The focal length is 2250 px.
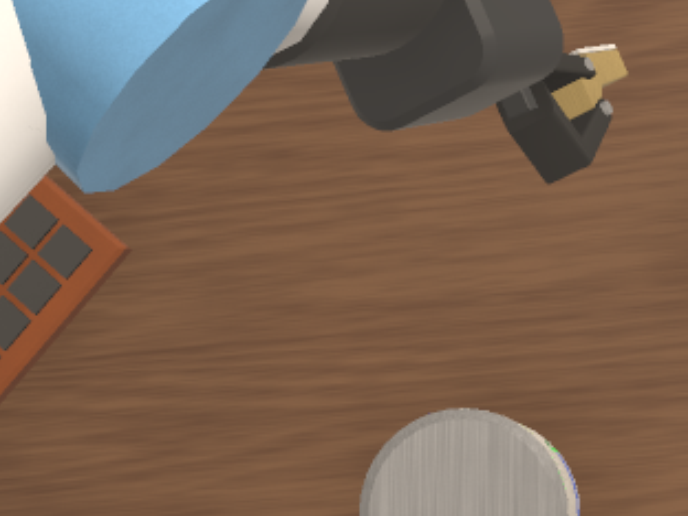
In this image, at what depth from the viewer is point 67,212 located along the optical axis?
0.92 m

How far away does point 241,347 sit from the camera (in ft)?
3.02

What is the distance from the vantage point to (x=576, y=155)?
0.69m

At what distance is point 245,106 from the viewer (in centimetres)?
93.0

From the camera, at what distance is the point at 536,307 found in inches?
35.61

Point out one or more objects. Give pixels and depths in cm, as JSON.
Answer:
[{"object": "can", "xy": [468, 514], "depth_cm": 79.0}]

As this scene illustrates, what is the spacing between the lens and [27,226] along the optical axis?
3.021 feet

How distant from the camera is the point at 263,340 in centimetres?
91.9

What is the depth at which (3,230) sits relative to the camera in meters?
0.93
